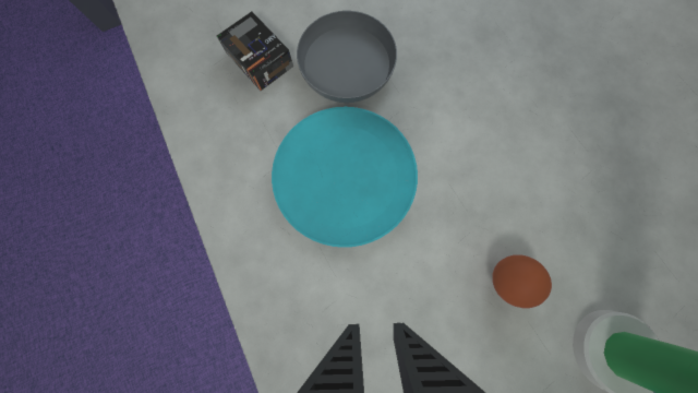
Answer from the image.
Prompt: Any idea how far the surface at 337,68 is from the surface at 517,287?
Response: 36.0 cm

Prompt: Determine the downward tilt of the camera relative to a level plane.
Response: 77°

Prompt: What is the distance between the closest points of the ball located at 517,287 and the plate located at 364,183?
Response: 11.8 cm

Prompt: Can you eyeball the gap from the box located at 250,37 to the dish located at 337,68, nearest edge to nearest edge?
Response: 0.9 cm

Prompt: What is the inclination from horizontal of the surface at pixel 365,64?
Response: 0°

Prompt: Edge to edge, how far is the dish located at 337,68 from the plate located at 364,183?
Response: 0.6 cm

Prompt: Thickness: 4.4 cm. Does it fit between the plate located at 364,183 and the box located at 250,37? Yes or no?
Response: yes

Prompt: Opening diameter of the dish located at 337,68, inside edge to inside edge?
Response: 13.5 cm

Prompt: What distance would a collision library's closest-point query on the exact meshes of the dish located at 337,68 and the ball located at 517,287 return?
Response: 26.2 cm

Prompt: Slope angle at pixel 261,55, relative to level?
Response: 0°

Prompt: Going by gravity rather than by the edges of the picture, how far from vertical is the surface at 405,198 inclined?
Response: 64°

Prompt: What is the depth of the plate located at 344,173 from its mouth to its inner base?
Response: 1.1 cm

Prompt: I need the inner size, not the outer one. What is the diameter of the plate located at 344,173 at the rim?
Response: 18.3 cm

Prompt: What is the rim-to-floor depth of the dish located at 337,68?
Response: 2.3 cm

